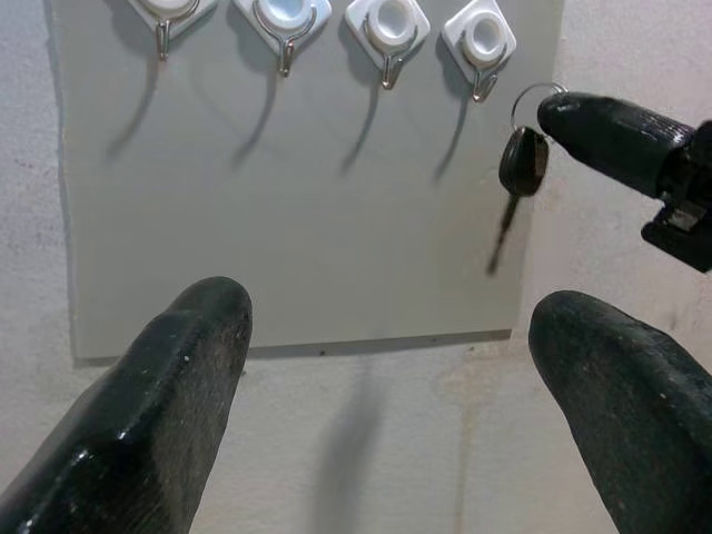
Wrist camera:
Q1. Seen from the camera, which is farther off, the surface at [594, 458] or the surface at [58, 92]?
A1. The surface at [58, 92].

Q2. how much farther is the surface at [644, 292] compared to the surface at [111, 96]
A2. 163 millimeters.

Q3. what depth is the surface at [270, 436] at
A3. 299 millimeters.

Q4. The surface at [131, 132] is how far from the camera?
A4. 230 millimeters.

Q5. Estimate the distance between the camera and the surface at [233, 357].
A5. 88 millimeters.

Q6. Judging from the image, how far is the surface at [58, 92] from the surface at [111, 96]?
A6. 24 millimeters.

